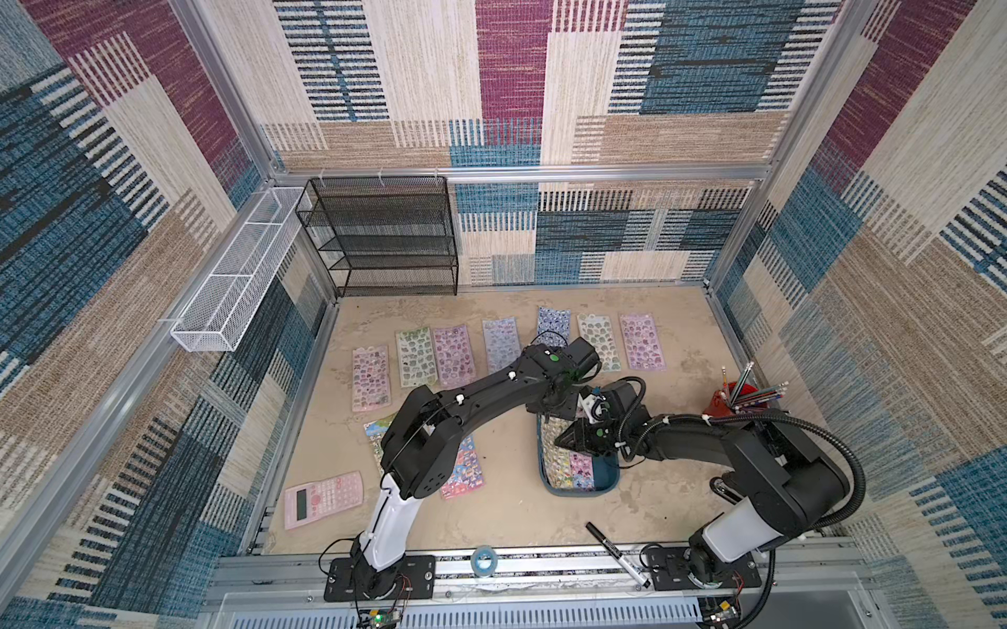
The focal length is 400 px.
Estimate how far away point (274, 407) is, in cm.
96.0
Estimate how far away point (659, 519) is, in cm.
81.5
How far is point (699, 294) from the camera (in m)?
1.219
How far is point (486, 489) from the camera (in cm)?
86.5
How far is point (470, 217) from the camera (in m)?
1.080
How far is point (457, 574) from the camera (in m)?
0.762
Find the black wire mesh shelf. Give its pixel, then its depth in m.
(374, 235), 1.120 m
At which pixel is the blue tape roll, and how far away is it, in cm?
(483, 560), 77.9 cm
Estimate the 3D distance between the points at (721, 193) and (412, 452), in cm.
99.1
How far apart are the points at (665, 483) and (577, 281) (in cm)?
64.1
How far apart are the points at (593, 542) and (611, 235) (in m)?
0.785
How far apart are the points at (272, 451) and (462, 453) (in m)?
0.463
